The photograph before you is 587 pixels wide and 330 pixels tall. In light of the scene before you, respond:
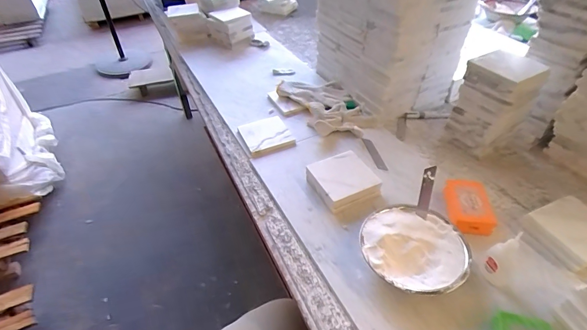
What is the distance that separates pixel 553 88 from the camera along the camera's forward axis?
0.663 meters

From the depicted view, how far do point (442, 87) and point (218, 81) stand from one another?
597 mm

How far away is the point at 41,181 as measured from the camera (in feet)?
5.780

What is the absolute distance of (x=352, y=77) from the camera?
2.894 feet

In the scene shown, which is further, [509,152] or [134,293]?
[134,293]

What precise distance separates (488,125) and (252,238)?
1095 millimetres

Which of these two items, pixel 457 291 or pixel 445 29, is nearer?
pixel 457 291

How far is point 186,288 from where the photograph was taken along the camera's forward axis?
1.436m

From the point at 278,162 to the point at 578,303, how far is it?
1.670 ft

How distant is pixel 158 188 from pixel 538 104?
1.715 metres

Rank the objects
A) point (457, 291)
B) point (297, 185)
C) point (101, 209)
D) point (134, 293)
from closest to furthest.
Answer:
point (457, 291)
point (297, 185)
point (134, 293)
point (101, 209)

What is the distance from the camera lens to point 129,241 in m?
1.645

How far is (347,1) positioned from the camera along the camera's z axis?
76.7 cm

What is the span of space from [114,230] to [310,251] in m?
1.458

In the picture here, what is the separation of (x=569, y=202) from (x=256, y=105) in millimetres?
667

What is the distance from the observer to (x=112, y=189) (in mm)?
1917

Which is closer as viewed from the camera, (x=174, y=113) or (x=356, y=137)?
(x=356, y=137)

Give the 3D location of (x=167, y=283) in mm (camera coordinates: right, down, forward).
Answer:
(-522, 493, 1453)

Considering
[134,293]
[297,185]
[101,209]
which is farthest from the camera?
[101,209]

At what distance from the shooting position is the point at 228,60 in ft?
3.636

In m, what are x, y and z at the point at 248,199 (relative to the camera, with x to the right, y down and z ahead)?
(-0.086, 0.065, 0.664)

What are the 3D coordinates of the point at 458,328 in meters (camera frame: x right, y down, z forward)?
(0.213, 0.211, 0.452)

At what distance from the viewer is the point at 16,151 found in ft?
5.782
